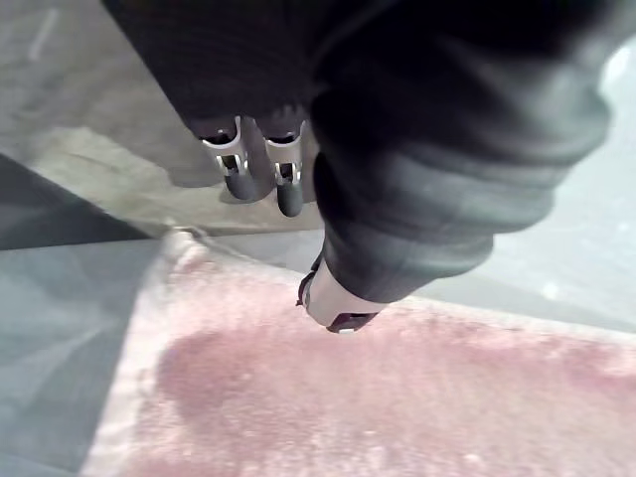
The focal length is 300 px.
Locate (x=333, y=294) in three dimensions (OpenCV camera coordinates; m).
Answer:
(0.002, 0.014, 0.091)

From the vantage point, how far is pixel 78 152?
0.151 meters

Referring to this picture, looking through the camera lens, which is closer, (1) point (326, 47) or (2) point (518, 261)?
(1) point (326, 47)

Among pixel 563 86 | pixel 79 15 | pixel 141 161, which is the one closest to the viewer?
pixel 563 86

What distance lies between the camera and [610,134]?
19.9 centimetres

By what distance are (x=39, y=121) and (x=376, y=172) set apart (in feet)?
0.528

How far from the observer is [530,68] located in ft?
0.135

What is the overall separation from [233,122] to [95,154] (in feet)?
0.302

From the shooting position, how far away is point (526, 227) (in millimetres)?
61

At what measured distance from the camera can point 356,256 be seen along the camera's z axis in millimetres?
71

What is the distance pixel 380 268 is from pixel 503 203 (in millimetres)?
28

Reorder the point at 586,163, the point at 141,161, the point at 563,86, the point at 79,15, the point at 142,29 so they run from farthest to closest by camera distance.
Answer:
the point at 586,163 > the point at 141,161 > the point at 79,15 > the point at 142,29 > the point at 563,86

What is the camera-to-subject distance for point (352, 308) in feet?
0.304

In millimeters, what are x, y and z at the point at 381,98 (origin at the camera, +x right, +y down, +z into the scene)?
(9, -24, 49)

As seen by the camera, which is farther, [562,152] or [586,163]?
[586,163]

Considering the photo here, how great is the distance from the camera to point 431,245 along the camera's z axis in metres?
0.062

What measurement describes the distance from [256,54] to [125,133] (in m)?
0.097

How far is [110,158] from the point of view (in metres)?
0.156

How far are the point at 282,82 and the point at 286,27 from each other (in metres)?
0.023

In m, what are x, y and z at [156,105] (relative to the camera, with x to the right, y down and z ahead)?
(-0.071, -0.059, 0.125)

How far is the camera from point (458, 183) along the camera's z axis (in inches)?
2.02

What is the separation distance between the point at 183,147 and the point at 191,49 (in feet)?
0.267

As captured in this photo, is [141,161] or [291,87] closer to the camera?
[291,87]
